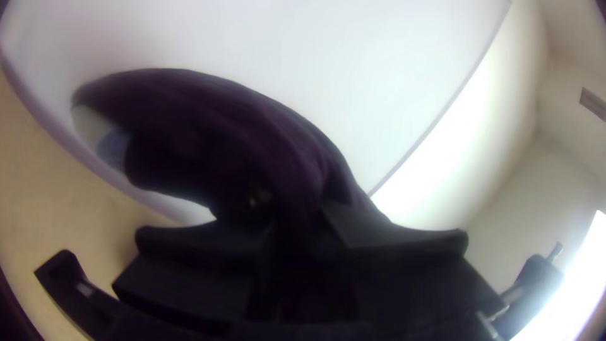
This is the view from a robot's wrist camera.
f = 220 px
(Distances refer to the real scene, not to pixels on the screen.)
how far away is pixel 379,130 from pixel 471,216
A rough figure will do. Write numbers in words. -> One thousand three millimetres.
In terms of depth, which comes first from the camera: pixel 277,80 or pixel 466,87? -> Pixel 277,80.
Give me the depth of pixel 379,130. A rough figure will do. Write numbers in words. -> Five hundred thirty-six millimetres.
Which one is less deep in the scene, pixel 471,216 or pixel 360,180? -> Pixel 360,180.
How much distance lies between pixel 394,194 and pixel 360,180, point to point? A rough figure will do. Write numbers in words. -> One hundred sixty-six millimetres.
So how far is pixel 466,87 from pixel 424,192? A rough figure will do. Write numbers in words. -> Four hundred five millimetres.
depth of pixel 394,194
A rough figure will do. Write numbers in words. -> Six hundred sixty-eight millimetres.
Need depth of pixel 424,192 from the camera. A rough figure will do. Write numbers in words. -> Seven hundred three millimetres.
